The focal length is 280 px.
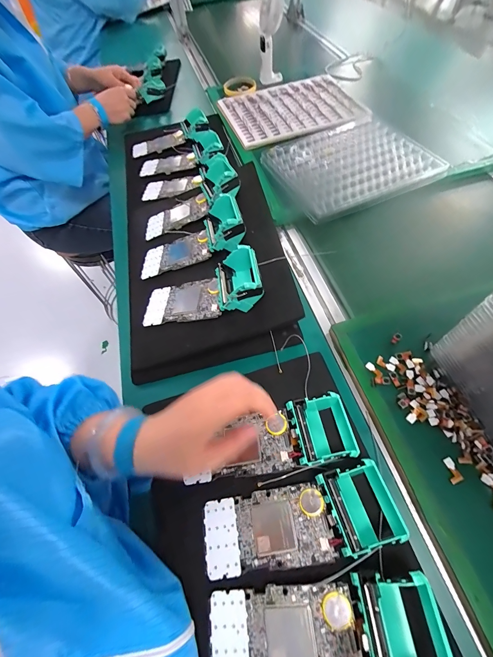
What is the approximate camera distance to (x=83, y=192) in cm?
85.2

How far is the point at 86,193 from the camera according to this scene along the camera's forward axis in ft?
2.839

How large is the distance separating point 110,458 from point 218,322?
0.194 metres

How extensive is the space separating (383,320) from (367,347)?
4.8cm

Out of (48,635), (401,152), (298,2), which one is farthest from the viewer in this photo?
(298,2)

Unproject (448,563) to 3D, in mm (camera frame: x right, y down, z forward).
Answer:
(195, 227, 275)

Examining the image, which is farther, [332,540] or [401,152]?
[401,152]

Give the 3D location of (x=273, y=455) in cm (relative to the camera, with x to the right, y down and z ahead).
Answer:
(3.0, 14.2, 31.7)

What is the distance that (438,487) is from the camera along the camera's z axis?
0.299 m

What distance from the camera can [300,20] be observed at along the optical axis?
4.003ft

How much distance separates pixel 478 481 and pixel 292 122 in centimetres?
78.7

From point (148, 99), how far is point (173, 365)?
922 mm

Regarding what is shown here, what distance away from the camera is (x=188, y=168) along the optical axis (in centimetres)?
65.2

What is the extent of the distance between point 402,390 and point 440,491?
0.107 m

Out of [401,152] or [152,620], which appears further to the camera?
[401,152]

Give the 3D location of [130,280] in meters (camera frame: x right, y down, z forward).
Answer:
(-0.198, -0.082, 0.487)

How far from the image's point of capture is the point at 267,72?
32.88 inches

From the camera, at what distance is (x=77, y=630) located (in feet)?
0.640

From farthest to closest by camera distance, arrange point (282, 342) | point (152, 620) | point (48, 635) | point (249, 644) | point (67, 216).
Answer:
point (67, 216)
point (282, 342)
point (249, 644)
point (152, 620)
point (48, 635)

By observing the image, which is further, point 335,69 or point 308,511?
point 335,69

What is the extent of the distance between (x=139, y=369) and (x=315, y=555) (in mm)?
296

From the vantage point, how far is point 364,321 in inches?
15.82

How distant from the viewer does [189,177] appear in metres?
0.626
